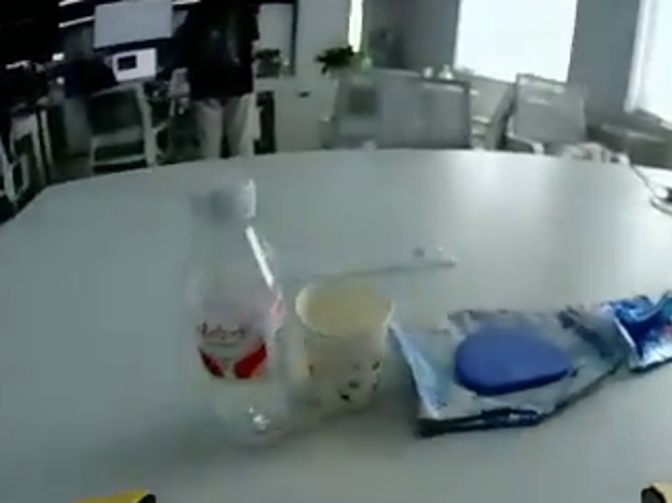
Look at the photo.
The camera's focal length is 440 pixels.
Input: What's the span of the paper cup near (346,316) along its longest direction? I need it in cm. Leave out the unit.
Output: 9.3
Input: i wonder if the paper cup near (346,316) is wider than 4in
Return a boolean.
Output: false
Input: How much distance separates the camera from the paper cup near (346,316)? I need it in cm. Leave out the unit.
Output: 31.6
